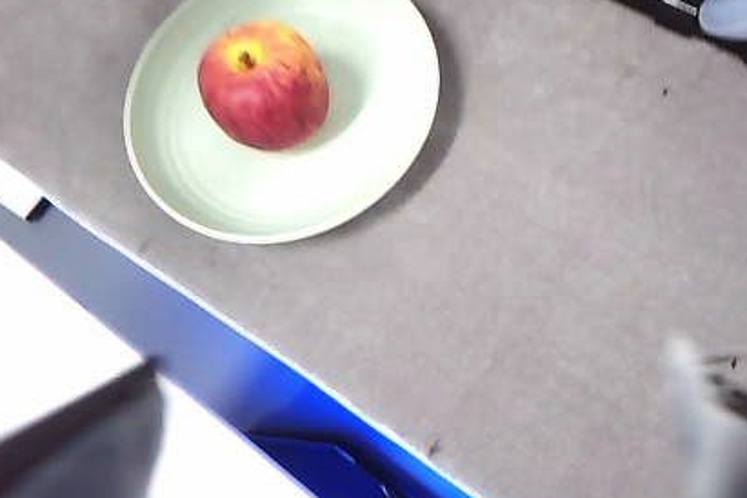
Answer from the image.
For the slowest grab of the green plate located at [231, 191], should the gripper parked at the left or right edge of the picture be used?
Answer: right
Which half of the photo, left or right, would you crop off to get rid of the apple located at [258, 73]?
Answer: left
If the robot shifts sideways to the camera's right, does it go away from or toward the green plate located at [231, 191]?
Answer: away from
